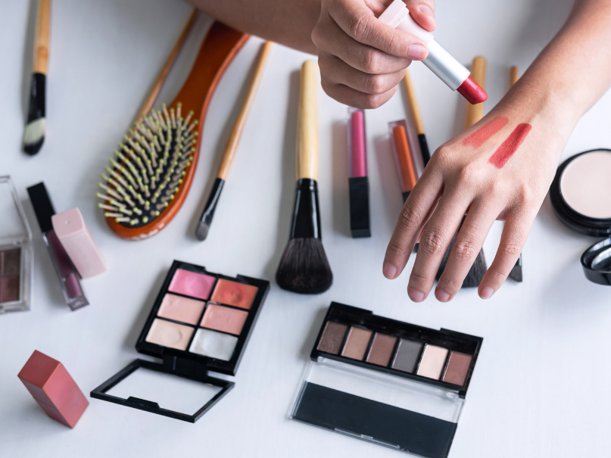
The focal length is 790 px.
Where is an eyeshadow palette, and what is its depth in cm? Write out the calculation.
Pixel: (195, 332)
Opposite edges: (129, 405), (242, 278)
Size in the image = √((242 - 129)² + (405 - 278)²) = 170 px
Physical size ≈ 11.7 cm
Distance = focal length × physical size / size in the image = 790 × 11.7 / 170 = 54.4 cm
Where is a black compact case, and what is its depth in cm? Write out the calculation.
Pixel: (186, 356)
Opposite edges: (129, 406), (257, 278)
Size in the image = √((257 - 129)² + (406 - 278)²) = 181 px
Physical size ≈ 12.0 cm
Distance = focal length × physical size / size in the image = 790 × 12.0 / 181 = 52.4 cm
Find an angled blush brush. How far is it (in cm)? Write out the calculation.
Pixel: (305, 209)
Opposite edges: (303, 293), (309, 60)
Size in the image = √((309 - 303)² + (293 - 60)²) = 233 px
Physical size ≈ 16.5 cm
Distance = focal length × physical size / size in the image = 790 × 16.5 / 233 = 55.9 cm
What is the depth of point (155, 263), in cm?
57.1
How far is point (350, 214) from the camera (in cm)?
56.4
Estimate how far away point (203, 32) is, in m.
0.676
